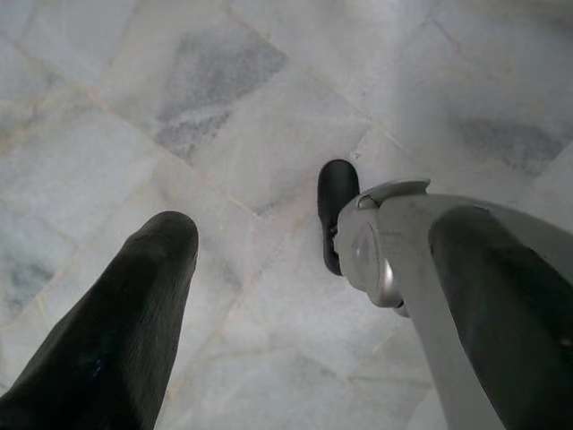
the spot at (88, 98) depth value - 596 millimetres
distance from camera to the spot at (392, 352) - 624 millimetres
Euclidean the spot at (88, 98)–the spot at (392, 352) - 676 millimetres
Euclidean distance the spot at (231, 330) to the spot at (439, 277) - 593 millimetres
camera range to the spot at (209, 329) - 643 millimetres
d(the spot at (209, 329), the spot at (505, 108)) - 632 millimetres
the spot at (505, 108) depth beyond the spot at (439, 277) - 496 millimetres
